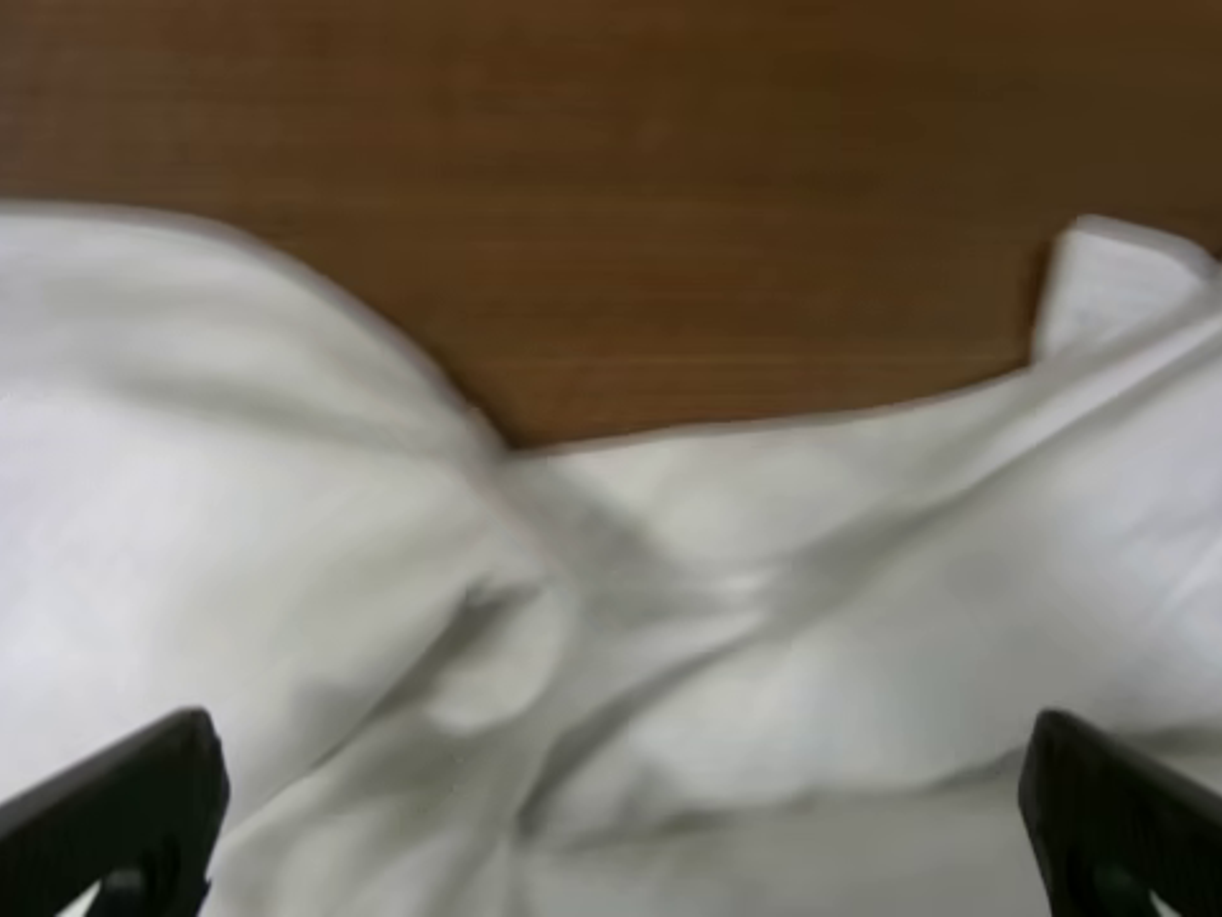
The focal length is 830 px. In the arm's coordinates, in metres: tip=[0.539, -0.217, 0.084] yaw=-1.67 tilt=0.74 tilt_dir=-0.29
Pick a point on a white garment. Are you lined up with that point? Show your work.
White garment: at (604, 678)
Where the gripper would land if lowered straight down: (551, 721)
Offset right in the image ~ 0.012 m
Offset up in the image ~ 0.009 m
Image right, in the arm's axes = (cos(yaw), sin(yaw)) = (cos(-1.67), sin(-1.67)) = (-0.099, -0.995)
Image up, in the arm's axes = (-sin(yaw), cos(yaw)) = (0.995, -0.099)
Move = offset right * image right + offset up * image up = 0.012 * (-0.099, -0.995) + 0.009 * (0.995, -0.099) = (0.008, -0.013) m
Goal = tip + move = (0.539, -0.217) + (0.008, -0.013) = (0.547, -0.230) m
Distance to move = sqrt(0.008**2 + (-0.013)**2) = 0.015 m
Lined up (within 0.02 m)? 0.015 < 0.02, so yes
